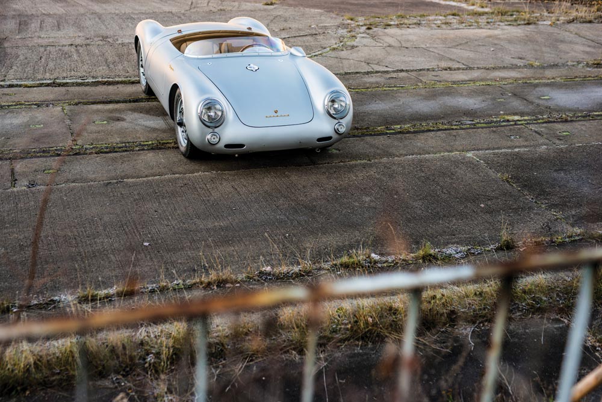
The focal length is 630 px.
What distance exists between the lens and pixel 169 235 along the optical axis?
4.87 metres

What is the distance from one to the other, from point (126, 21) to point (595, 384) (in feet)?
45.5

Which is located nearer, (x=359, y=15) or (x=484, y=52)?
(x=484, y=52)

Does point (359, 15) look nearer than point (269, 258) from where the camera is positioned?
No

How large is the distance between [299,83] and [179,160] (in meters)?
1.46

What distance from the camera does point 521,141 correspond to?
23.8ft

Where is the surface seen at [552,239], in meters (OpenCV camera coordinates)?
(2.01, 0.30, 5.00)

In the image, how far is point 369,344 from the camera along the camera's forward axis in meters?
3.61

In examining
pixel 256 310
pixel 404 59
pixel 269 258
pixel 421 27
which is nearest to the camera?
pixel 256 310

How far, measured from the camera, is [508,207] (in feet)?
18.2

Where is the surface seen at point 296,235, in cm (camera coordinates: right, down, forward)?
(-4, 27, 495)

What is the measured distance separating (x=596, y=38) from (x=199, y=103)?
11080 millimetres

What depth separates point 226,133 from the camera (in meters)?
5.83

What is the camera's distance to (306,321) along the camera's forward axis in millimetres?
3688

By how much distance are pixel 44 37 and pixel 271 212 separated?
29.1 feet

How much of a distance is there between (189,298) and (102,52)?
839 cm

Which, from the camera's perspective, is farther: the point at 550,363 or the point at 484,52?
the point at 484,52

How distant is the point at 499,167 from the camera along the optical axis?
6.43m

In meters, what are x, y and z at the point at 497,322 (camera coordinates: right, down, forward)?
(0.53, 0.33, 1.69)

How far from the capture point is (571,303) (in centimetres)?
405

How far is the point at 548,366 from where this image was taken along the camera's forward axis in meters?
3.43

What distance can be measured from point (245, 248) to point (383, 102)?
4567 millimetres

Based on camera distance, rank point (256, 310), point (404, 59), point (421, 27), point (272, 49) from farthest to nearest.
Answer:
point (421, 27) > point (404, 59) > point (272, 49) > point (256, 310)
